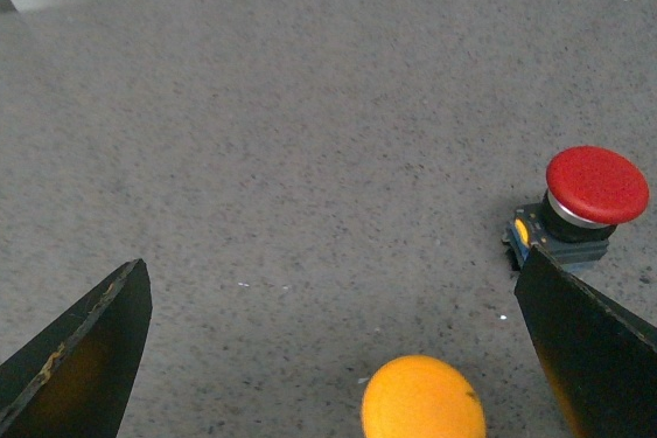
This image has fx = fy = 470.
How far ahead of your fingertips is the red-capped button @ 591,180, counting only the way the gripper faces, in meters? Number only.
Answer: 0.09
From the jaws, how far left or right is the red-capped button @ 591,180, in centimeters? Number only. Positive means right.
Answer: 12
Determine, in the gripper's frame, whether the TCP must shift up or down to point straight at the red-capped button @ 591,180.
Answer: down
